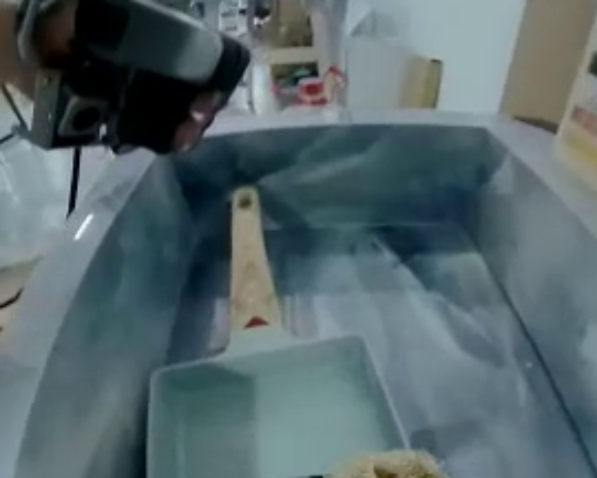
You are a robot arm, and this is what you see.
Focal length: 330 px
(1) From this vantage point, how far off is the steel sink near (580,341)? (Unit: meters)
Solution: 0.183 m
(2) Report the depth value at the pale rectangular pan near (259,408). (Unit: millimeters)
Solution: 234 mm
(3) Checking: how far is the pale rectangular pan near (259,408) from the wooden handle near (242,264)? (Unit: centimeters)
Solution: 11.8 cm
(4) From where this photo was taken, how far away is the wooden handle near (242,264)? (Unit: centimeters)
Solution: 28.9 cm
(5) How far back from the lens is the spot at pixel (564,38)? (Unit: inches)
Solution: 13.9 in
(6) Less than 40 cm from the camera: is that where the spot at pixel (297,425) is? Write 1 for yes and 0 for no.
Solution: 1
